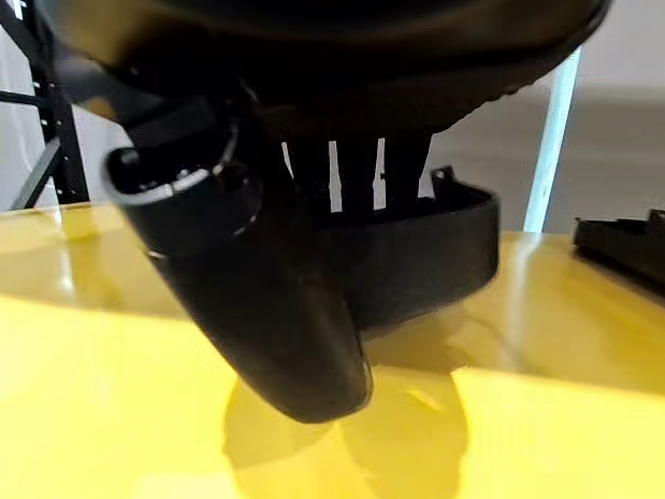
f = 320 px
Depth estimate for the surface at <424, 234>, please. 8 cm
Depth estimate for the surface at <322, 412>, please. 7 cm
Depth estimate for the surface at <223, 441>, please. 10 cm
Depth estimate for the surface at <481, 264>, please. 8 cm
Depth estimate for the surface at <208, 454>, please. 9 cm
Depth estimate for the surface at <323, 397>, please. 7 cm
The surface at <140, 487> closer than 20 cm to the lens? Yep
Kindly provide the distance between the surface at <322, 412> and the surface at <481, 264>. 5 cm
